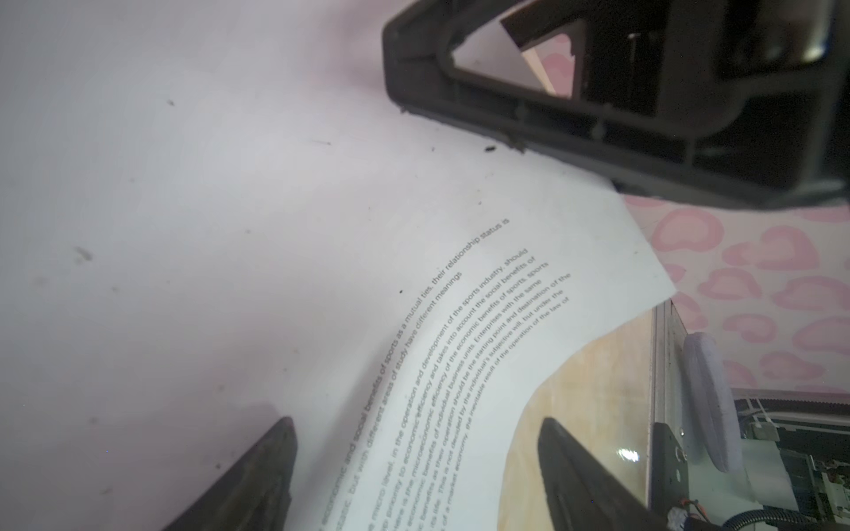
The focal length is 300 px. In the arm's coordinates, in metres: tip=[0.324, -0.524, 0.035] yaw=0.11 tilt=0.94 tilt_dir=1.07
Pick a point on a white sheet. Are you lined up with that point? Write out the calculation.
White sheet: pixel (234, 216)
Going straight down, the gripper lands at: (370, 423)
Error right in the image ≈ -0.053 m
Error up in the image ≈ 0.062 m
Image right, in the arm's axes = (cos(yaw), sin(yaw)) = (cos(0.11), sin(0.11)) = (0.994, 0.110)
Image up, in the arm's axes = (-sin(yaw), cos(yaw)) = (-0.110, 0.994)
Move = error right × image right + error up × image up = -0.053 × (0.994, 0.110) + 0.062 × (-0.110, 0.994) = (-0.060, 0.056) m
Target = tip + move = (0.324, -0.524) + (-0.060, 0.056) = (0.264, -0.468) m
Distance to move = √((-0.060)² + 0.056²) = 0.082 m
Lined up (within 0.02 m)? 0.082 ≥ 0.02, so no
